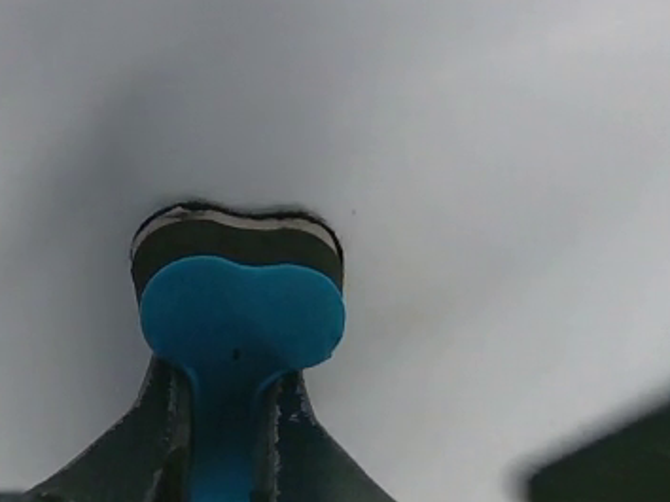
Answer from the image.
Pick the nearer of the surface at x=63, y=370 and the blue eraser at pixel x=239, y=324.
The blue eraser at pixel x=239, y=324.
Tell me how far it is between the surface at x=561, y=330 and the surface at x=63, y=370.
~10.0 cm.
I want to know how far the surface at x=307, y=61 is from the camera.
~12.1 cm.
I'd like the distance from the camera to the surface at x=211, y=360.
~11.9 cm.
The surface at x=659, y=429 — depth?
~17.6 cm.
Next, the distance between the blue eraser at pixel x=239, y=324 and the surface at x=307, y=61.
~4.4 cm.
Say whether the surface at x=371, y=163 is located less than 20 cm from the camera that shot this. True or false?
True.
